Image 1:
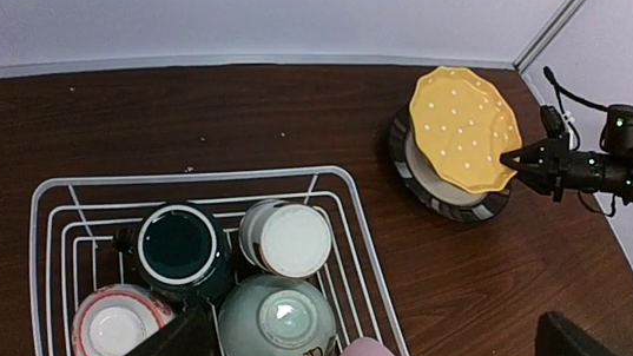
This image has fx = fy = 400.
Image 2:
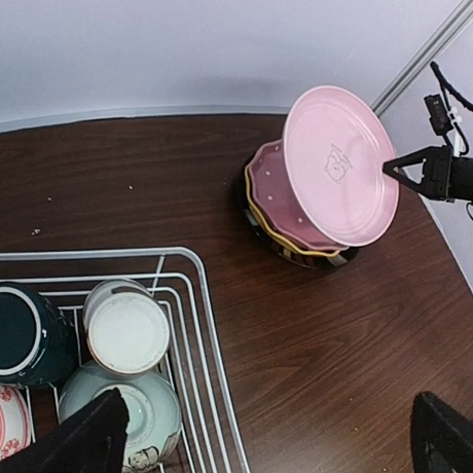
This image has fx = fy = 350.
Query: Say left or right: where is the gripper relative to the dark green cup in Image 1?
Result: right
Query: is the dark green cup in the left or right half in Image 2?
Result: left
